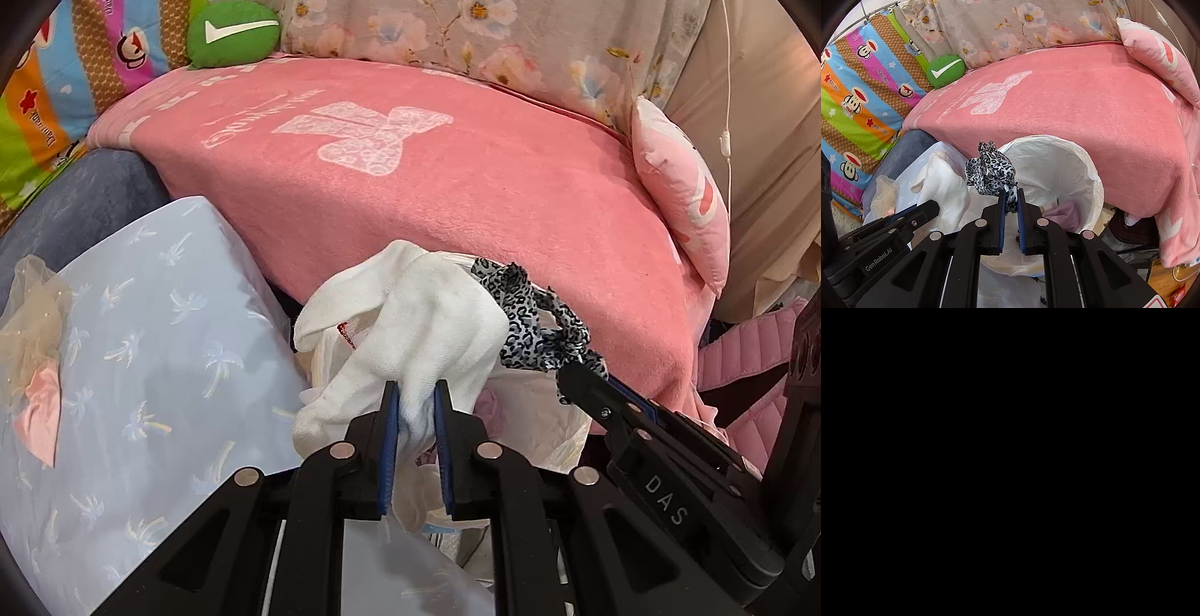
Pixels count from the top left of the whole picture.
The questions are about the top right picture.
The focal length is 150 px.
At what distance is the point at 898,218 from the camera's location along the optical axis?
8.8cm

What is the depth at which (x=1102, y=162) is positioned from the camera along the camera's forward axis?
0.231 metres

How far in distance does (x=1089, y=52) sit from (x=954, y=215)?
690 mm

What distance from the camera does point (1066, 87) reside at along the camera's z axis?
1.049ft

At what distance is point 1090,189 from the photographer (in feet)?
0.688

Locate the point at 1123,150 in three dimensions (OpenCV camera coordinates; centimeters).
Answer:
(18.3, -1.5, 19.0)

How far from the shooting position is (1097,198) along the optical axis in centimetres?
16.7

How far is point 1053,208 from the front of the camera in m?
0.339

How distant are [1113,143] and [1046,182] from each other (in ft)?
0.724

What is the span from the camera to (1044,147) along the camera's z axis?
0.952 ft

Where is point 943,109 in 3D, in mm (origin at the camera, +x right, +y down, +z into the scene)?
(-302, -223, 579)

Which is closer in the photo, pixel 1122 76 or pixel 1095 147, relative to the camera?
pixel 1095 147

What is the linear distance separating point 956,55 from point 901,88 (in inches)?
21.03

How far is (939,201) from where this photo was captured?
13.4 cm

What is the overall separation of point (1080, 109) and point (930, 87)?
4.199ft

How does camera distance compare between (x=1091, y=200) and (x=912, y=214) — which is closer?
(x=912, y=214)

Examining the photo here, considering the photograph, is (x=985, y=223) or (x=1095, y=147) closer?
(x=985, y=223)

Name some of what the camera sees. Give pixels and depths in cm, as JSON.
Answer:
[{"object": "pale lilac fabric", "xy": [1065, 214], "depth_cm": 29.4}, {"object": "bed", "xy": [1082, 106], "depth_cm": 25.8}, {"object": "leopard-print scarf", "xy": [990, 169], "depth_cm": 12.7}, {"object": "white-lined bin", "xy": [1088, 170], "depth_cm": 19.9}]
